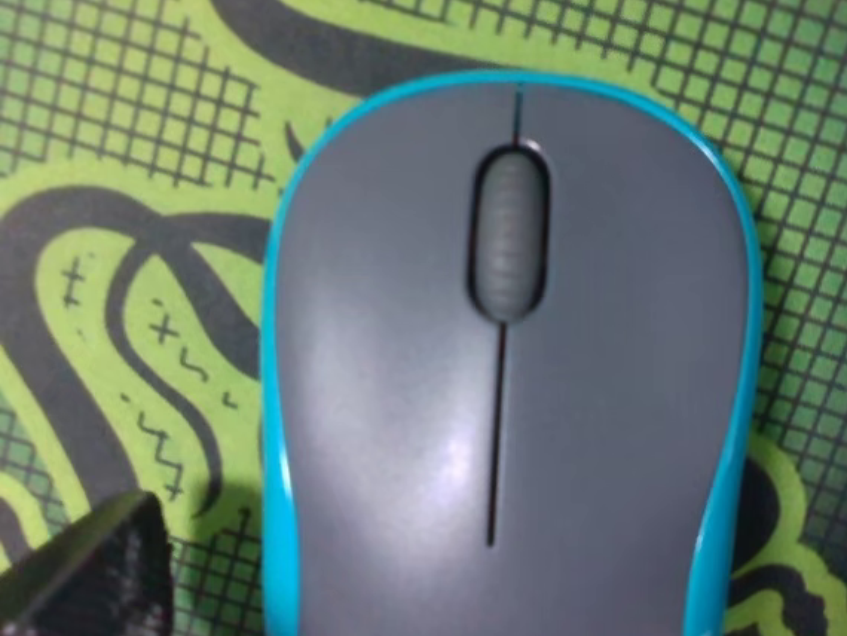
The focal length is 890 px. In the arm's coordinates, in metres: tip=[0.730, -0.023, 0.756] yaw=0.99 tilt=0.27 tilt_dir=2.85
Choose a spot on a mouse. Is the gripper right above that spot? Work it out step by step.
Mouse: pixel (505, 394)
Where the gripper would land: (507, 556)
Gap right in the picture ≈ 0.000 m
Gap up in the picture ≈ 0.026 m
Picture right, in the arm's axes = (cos(yaw), sin(yaw)) = (cos(0.99), sin(0.99)) = (0.549, 0.836)
Picture up, in the arm's axes = (-sin(yaw), cos(yaw)) = (-0.836, 0.549)
Move = gap right · picture right + gap up · picture up = 0.000 · (0.549, 0.836) + 0.026 · (-0.836, 0.549) = (-0.022, 0.014) m
New position = tip + move = (0.730, -0.023) + (-0.022, 0.014) = (0.708, -0.009) m
Length of the move = √((-0.022)² + 0.014²) = 0.026 m
Lined up (within 0.02 m)? 0.026 ≥ 0.02, so no
